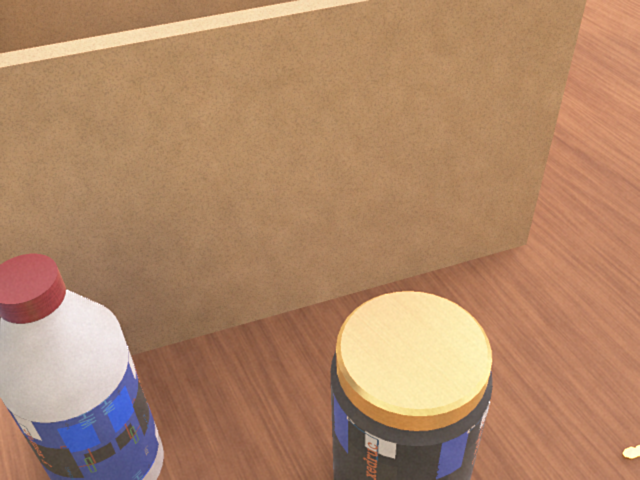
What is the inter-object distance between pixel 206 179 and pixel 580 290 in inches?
11.13

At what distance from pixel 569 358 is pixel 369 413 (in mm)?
222

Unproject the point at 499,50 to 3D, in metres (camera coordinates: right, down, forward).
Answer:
(0.104, -0.110, 0.401)

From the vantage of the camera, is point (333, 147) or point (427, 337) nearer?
point (427, 337)

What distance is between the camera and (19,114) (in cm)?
33.0

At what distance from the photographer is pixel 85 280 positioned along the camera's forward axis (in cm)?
41.1

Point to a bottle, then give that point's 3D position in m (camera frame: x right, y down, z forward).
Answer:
(71, 379), at (-0.112, 0.063, 0.312)

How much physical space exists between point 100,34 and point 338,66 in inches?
11.16

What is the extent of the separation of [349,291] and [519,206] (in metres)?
0.138

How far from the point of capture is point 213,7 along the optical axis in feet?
1.918

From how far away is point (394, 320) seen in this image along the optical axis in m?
0.309

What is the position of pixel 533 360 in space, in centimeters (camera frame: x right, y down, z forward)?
(14.1, 7.9, 45.5)

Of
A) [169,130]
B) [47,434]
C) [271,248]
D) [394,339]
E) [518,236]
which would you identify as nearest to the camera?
[394,339]

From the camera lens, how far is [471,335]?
30.1 cm

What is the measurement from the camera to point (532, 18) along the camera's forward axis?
39.4 centimetres

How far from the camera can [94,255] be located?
0.401 meters

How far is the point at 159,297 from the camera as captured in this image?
17.33 inches

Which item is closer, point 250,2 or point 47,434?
point 47,434
